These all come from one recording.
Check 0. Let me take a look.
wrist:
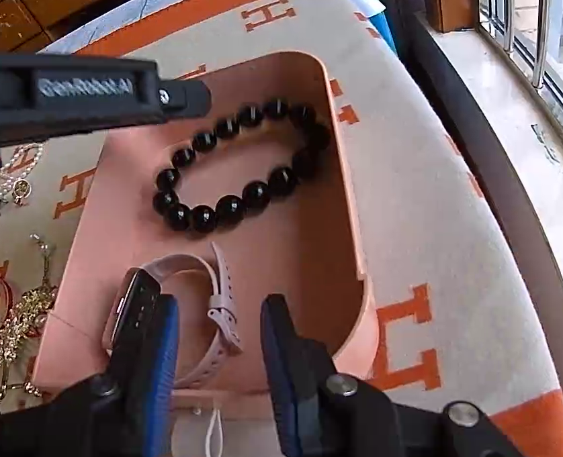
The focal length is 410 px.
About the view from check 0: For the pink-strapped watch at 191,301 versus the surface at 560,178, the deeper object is the surface at 560,178.
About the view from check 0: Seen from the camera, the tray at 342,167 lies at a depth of 0.154 m.
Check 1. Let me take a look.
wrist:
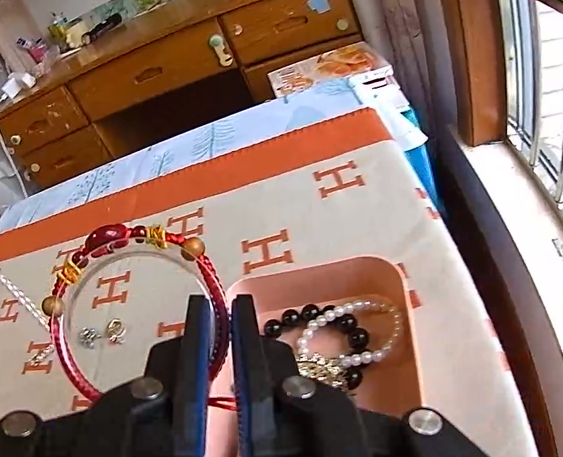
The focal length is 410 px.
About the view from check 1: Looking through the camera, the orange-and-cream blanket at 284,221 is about 0.404 m away.
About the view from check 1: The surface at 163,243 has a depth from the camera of 0.129 m.
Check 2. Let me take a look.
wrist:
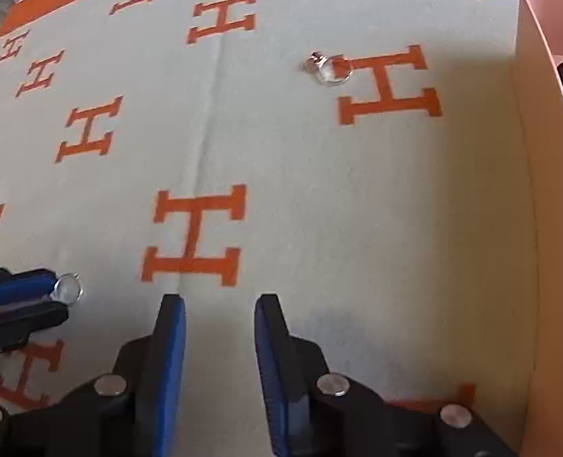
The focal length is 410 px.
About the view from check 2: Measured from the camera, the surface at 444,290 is 0.135 m away.
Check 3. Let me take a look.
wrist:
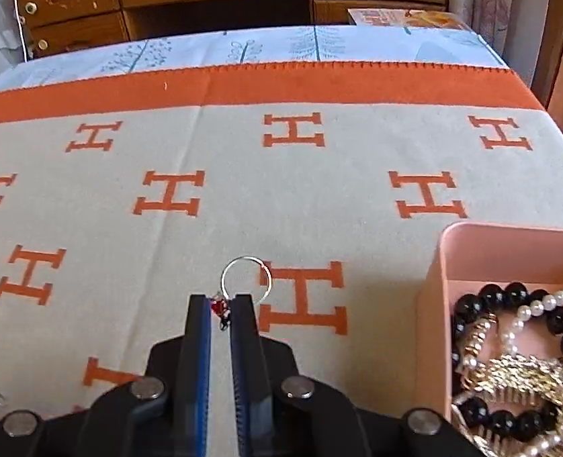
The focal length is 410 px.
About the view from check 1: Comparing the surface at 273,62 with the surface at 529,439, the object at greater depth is the surface at 273,62.
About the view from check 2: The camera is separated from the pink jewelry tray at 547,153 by 0.117 m.
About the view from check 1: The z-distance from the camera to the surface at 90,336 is 0.369 m.
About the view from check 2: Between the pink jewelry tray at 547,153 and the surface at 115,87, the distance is 0.239 m.
